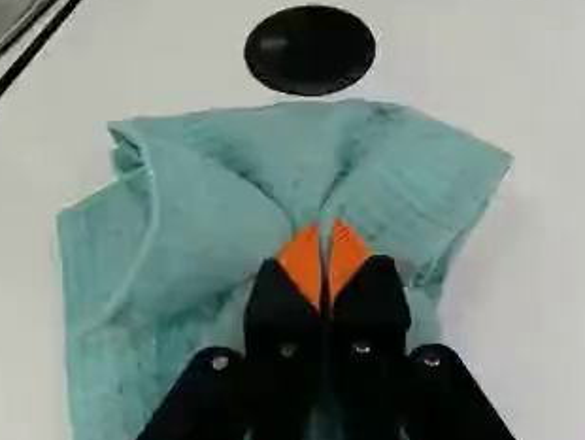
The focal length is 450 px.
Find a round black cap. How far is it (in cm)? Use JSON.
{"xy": [310, 50], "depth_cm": 29.8}
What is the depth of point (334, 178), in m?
0.210
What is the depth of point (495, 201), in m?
0.234
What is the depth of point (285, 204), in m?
0.205
